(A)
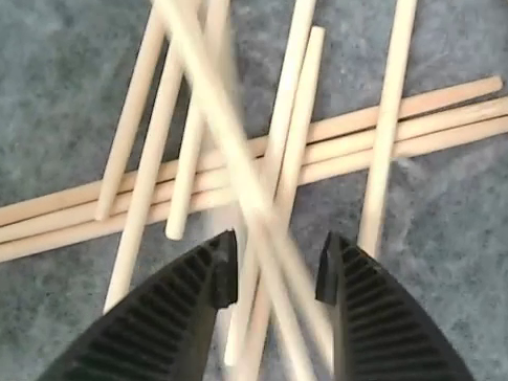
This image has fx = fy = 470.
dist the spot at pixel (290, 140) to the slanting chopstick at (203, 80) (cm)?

approximately 3.2 cm

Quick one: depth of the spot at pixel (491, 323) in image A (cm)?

approximately 15.9 cm

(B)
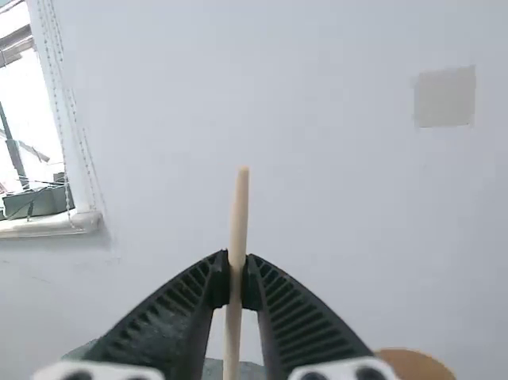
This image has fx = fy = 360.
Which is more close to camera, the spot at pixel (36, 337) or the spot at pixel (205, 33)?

the spot at pixel (205, 33)

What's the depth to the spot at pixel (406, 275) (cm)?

approximately 45.7 cm

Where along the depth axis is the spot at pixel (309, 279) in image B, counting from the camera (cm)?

approximately 51.6 cm

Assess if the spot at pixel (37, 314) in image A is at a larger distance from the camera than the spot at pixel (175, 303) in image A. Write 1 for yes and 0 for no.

1

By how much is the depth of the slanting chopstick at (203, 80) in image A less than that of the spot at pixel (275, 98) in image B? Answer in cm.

32.2 cm

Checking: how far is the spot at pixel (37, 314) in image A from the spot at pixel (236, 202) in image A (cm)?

approximately 7.5 cm

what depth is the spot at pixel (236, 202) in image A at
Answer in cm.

approximately 14.9 cm

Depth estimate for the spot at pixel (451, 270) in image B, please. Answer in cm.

approximately 43.3 cm

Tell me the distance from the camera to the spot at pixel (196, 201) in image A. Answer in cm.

approximately 14.9 cm

